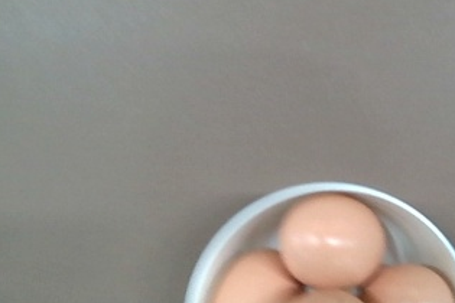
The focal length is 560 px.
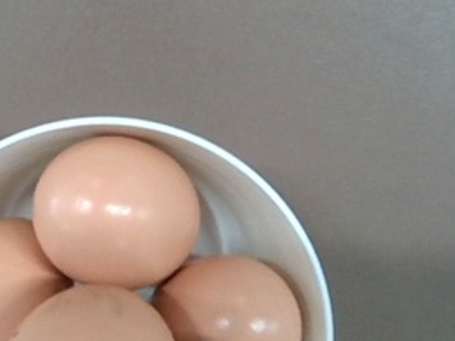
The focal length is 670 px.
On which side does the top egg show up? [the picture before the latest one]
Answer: Right
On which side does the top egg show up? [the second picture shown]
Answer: Left
